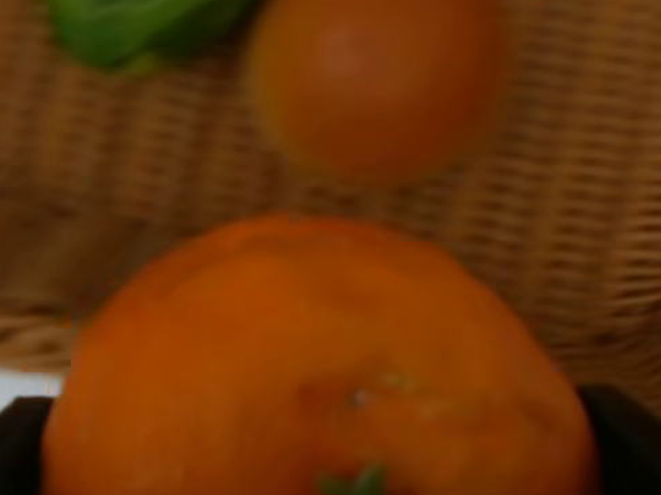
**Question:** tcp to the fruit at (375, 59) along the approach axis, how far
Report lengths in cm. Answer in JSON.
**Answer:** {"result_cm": 9.3}

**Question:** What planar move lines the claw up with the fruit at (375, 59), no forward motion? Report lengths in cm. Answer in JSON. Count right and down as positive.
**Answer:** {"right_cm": 1.6, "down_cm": -3.7}

